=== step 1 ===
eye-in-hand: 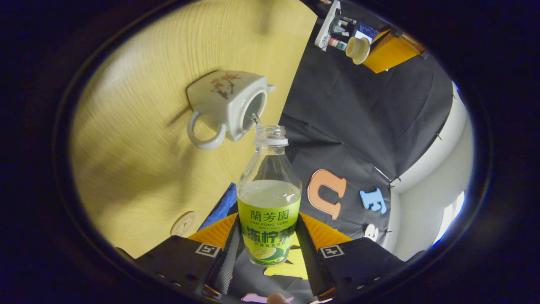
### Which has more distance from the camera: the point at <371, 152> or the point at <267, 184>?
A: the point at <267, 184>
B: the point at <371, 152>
B: the point at <371, 152>

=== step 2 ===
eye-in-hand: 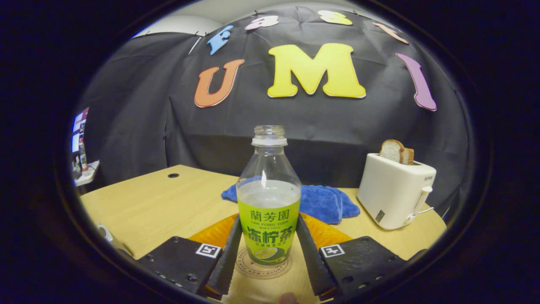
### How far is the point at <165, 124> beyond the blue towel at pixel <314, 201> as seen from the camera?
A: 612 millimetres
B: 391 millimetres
B: 391 millimetres

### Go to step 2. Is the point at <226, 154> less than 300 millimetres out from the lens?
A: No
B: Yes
A: No

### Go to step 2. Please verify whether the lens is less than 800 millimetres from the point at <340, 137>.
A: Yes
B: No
A: Yes

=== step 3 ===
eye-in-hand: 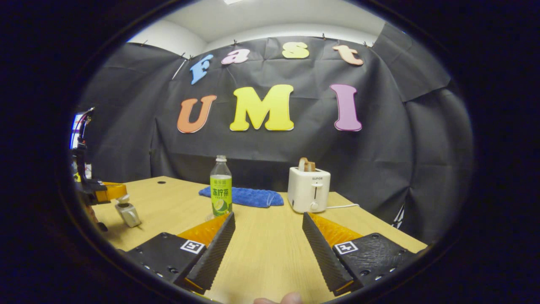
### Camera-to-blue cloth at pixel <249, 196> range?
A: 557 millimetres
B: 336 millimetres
A: 557 millimetres

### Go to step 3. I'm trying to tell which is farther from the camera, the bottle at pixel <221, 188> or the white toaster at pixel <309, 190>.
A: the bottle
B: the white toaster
B: the white toaster

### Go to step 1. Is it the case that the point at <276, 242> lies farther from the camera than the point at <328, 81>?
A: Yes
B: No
B: No

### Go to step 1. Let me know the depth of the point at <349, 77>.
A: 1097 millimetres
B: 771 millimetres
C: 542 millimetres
B: 771 millimetres

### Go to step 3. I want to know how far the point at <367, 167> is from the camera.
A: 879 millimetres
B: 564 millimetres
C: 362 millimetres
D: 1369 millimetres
B: 564 millimetres

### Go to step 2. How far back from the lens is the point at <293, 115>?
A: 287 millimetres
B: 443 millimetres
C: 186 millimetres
B: 443 millimetres

